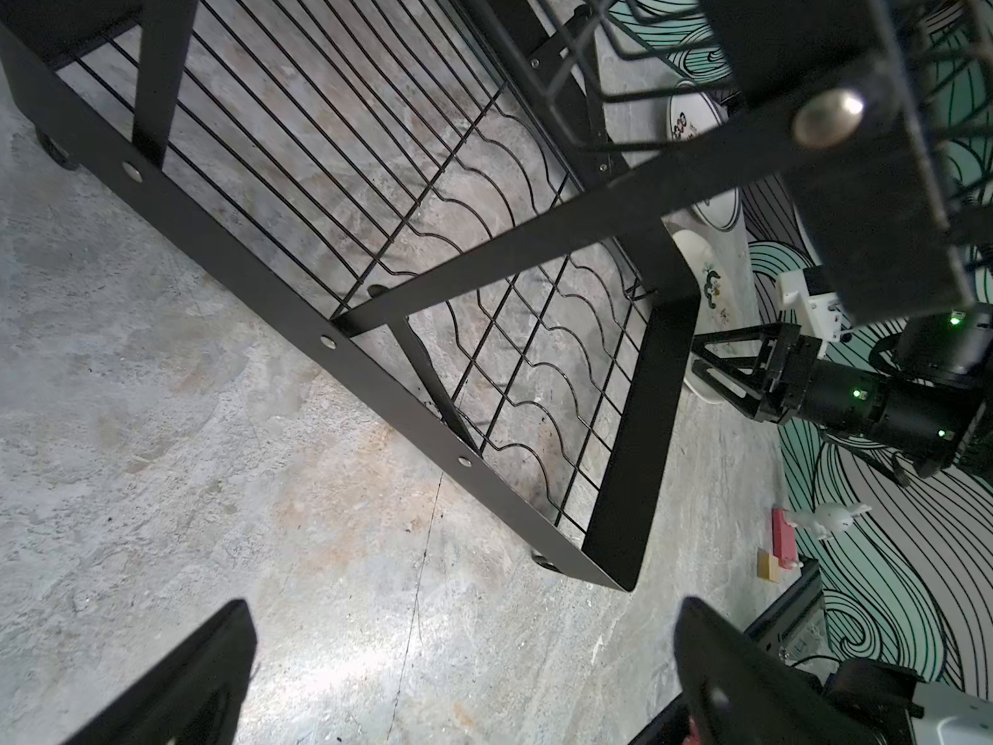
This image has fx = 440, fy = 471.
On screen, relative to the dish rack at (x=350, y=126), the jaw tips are lower.
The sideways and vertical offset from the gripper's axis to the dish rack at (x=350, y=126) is 7.1 cm left and 9.0 cm up.
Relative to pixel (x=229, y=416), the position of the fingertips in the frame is lower.
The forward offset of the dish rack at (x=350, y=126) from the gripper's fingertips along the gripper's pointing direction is 25.9 cm.
